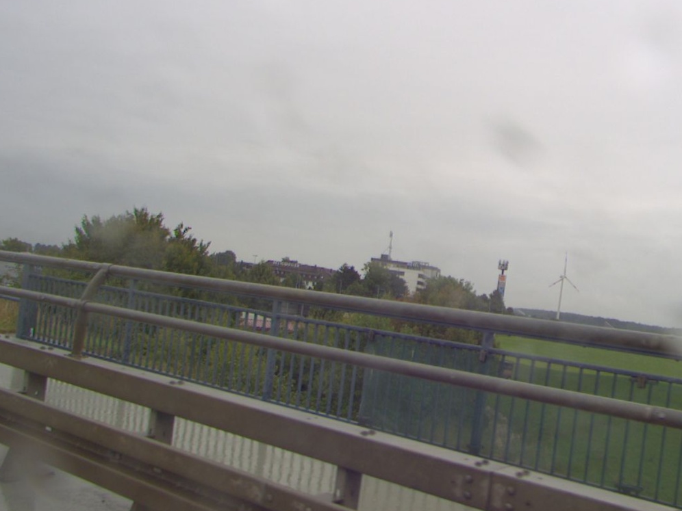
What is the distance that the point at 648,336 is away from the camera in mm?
2301

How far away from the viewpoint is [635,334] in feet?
7.64

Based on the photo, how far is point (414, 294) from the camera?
5037 centimetres

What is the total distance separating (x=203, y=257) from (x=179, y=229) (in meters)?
12.9

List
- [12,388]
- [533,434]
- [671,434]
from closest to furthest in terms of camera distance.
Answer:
[671,434] < [533,434] < [12,388]

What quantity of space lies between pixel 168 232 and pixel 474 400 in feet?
173

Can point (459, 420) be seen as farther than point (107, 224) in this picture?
No

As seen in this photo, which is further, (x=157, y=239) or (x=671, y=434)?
(x=157, y=239)

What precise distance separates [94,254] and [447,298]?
24.5 meters

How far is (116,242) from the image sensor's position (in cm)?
4838

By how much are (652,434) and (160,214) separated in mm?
53233

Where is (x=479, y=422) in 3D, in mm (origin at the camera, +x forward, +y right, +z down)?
(5353, 1134, 1317)

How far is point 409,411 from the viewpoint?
5862 millimetres

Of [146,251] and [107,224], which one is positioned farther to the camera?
[107,224]

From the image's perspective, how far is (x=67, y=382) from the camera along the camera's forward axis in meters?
4.26

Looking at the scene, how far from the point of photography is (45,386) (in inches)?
183

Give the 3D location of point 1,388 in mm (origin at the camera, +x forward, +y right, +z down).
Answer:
(7517, -3461, 1347)

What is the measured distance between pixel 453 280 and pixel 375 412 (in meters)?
48.9

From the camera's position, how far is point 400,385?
19.3ft

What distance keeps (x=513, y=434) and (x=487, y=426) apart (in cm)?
23

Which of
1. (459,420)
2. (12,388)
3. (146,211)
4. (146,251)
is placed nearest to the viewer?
(459,420)

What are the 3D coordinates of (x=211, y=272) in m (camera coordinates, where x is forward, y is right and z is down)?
(44.57, -7.99, 1.13)

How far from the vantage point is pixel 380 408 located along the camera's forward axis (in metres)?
6.05
